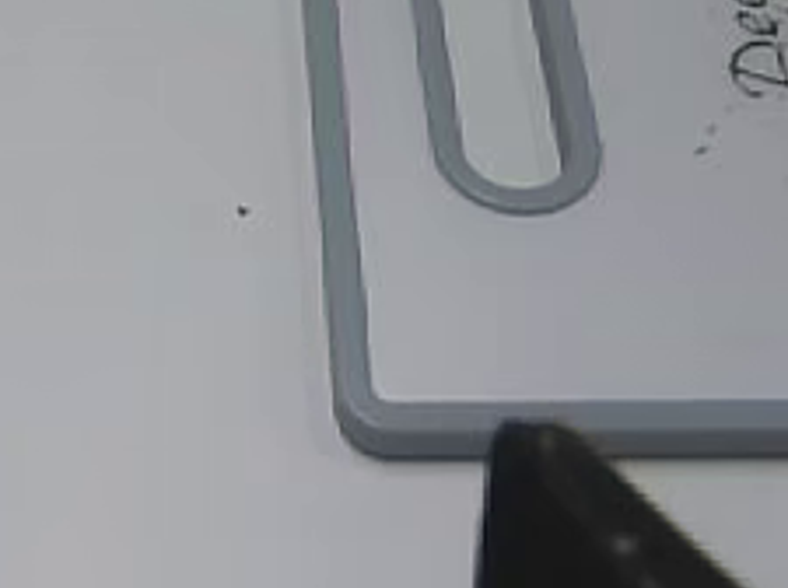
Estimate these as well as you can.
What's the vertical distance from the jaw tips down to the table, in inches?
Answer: 8.9 in
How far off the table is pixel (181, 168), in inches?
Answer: 0.0 in
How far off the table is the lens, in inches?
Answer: 13.4 in
